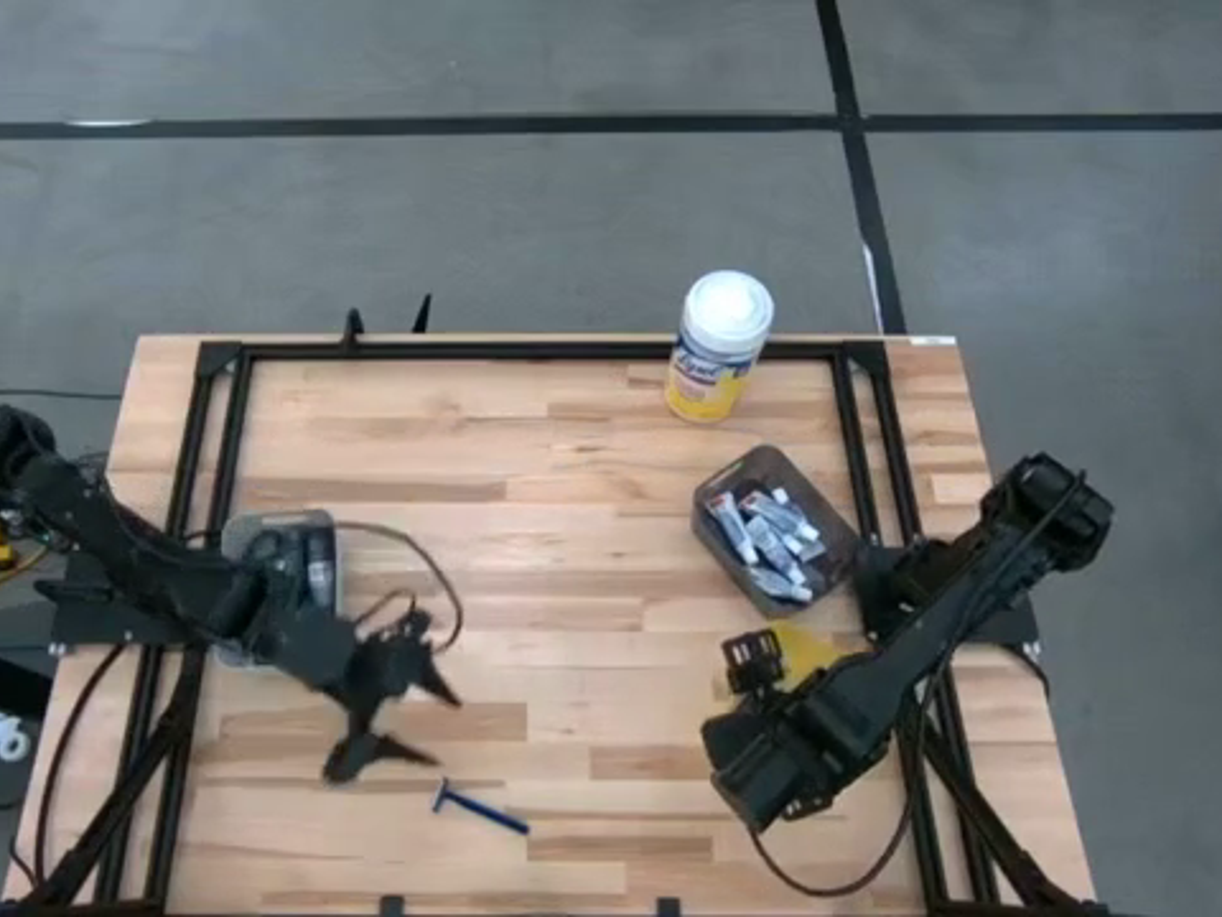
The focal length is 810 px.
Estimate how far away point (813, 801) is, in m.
0.779
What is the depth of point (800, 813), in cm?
77.5
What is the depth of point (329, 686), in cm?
75.1
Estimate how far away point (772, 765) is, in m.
0.671
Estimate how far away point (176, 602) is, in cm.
70.7
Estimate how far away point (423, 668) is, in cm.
80.5
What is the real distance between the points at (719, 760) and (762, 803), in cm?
11.2
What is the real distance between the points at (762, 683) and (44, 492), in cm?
67.9
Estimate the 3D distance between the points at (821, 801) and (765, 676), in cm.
12.4
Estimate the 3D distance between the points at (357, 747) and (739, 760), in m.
0.335
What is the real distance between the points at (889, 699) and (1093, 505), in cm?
22.7
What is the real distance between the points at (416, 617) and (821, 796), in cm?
42.9
